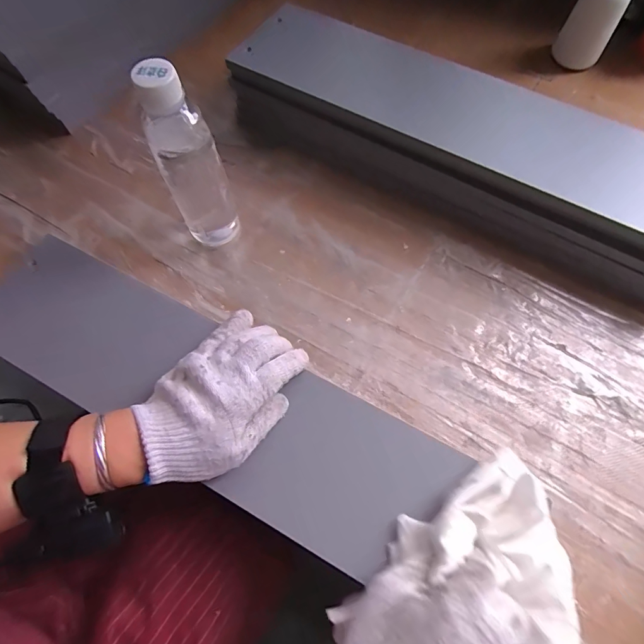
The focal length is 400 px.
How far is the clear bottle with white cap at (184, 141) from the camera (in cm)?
36.3
